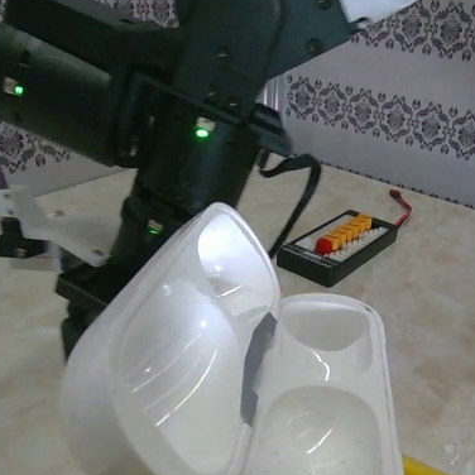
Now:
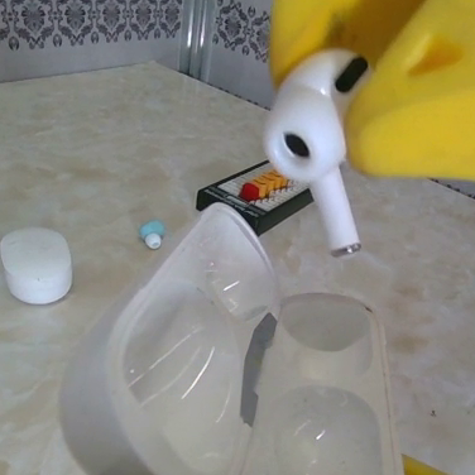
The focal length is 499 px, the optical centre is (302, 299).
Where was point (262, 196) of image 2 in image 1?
[335, 249]
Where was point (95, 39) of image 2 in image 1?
hidden
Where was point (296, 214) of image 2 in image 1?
[368, 262]
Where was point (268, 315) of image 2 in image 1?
moved
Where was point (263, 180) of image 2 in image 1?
[335, 234]
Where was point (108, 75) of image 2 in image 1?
hidden
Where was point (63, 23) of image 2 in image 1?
hidden
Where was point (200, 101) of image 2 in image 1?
hidden
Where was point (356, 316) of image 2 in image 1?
moved
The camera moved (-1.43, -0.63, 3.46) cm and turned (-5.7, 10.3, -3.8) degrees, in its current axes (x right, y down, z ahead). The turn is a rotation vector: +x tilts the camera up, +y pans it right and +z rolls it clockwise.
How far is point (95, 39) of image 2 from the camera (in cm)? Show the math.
Match in image 1: hidden, so can't triangulate
Depth by eye ≈ 66.3 cm
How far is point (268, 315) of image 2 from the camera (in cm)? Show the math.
Match in image 1: it moved, so can't triangulate
Depth by eye ≈ 8.7 cm
